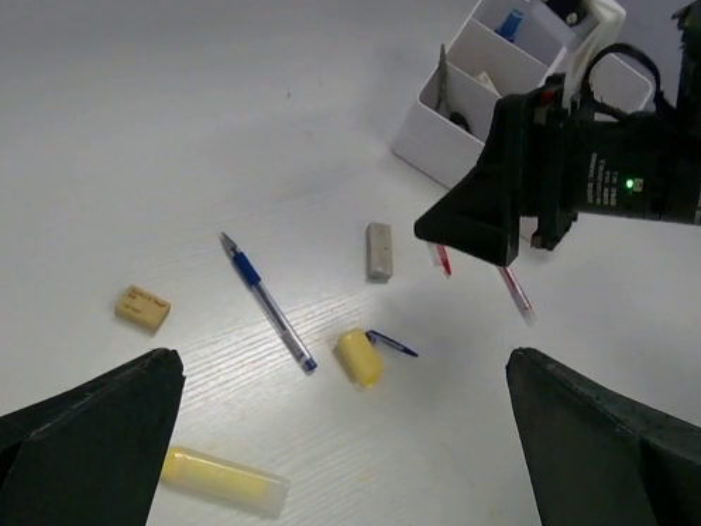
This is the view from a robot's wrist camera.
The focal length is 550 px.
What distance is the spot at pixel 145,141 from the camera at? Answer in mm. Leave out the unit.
485

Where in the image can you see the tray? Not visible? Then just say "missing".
429,138

